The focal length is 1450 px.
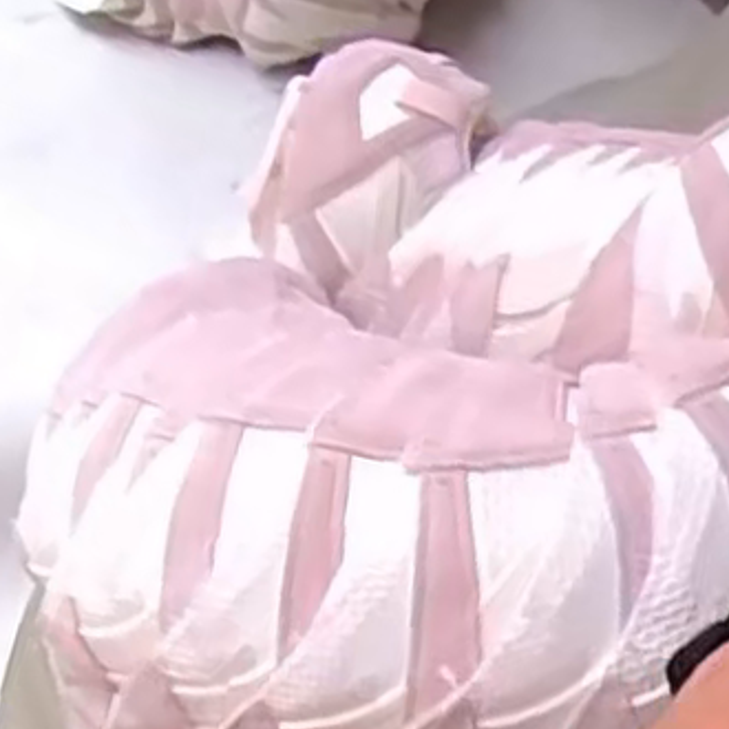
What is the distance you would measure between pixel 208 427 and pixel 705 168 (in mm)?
197

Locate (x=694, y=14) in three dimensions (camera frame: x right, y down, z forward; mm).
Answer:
(359, -381, 1550)

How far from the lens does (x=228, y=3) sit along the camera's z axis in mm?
1441

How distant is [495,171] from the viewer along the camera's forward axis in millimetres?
609

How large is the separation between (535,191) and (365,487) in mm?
201

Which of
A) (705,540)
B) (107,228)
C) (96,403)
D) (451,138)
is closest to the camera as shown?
(705,540)

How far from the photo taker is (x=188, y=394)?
483mm

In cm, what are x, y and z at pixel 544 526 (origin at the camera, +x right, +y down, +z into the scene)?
(4.9, 4.4, 39.9)

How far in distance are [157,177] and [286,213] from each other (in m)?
0.735

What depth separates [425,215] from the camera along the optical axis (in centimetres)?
61.5

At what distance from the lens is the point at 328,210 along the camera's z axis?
24.61 inches

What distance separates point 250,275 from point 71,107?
37.12 inches

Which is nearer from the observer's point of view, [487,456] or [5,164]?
[487,456]

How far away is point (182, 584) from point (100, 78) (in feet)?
3.737

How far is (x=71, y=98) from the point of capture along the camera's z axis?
146.3 centimetres

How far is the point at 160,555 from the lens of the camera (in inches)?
17.93

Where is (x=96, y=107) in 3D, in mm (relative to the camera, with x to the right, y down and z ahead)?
(-268, -258, 1455)

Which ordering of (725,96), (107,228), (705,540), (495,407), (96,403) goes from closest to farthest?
(705,540), (495,407), (96,403), (725,96), (107,228)

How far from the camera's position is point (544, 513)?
1.317 ft

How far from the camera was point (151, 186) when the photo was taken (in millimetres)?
1326

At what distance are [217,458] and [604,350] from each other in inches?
6.08

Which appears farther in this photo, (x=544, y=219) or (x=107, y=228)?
(x=107, y=228)

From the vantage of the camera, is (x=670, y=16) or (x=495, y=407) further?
(x=670, y=16)
